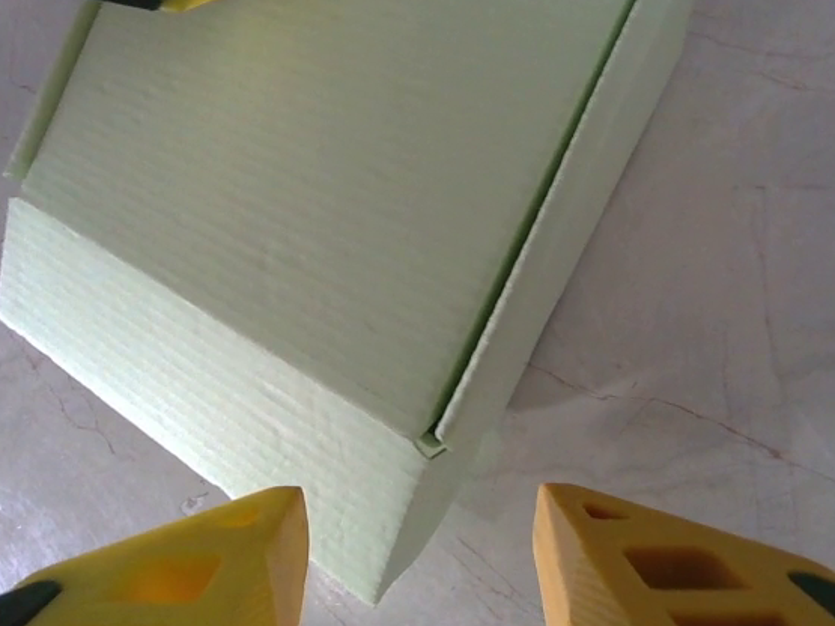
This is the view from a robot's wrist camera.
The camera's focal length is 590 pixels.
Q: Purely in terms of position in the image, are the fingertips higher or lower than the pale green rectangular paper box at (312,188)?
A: The fingertips are lower in the image.
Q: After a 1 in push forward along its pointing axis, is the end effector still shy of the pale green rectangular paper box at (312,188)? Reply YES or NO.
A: YES
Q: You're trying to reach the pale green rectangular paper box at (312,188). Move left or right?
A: Should be left.
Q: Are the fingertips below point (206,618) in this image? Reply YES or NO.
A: NO.
